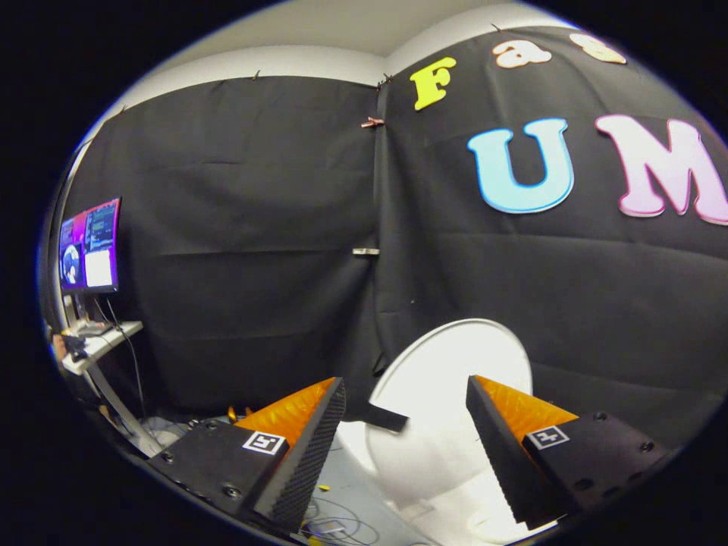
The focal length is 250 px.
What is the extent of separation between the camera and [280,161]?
975mm

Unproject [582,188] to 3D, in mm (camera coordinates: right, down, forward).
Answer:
(495, -242, 382)

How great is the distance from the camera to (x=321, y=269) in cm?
112.2

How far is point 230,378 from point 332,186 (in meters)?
1.148

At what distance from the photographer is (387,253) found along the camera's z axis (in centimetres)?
114.5

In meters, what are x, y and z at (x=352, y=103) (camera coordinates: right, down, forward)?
(-0.116, -1.067, 1.064)

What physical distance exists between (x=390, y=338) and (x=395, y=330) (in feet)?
0.174

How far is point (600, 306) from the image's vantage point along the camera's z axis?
1.216 ft

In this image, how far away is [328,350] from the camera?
1.157 m

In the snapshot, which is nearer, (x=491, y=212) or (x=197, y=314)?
(x=491, y=212)

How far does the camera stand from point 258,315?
3.347 feet

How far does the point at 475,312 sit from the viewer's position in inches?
29.06

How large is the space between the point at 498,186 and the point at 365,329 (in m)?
0.944

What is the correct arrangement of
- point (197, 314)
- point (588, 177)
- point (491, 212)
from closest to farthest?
point (588, 177) < point (491, 212) < point (197, 314)

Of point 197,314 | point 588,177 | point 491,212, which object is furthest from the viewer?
point 197,314

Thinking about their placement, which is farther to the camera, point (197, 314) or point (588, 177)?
point (197, 314)

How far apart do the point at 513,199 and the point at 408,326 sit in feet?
2.550

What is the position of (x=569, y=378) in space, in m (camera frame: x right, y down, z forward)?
(0.527, 0.318, 0.427)

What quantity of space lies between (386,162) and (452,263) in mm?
686

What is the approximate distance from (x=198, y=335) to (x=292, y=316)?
474mm

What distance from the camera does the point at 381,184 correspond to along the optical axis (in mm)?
1131

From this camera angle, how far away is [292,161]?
0.995m

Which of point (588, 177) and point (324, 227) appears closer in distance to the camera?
point (588, 177)
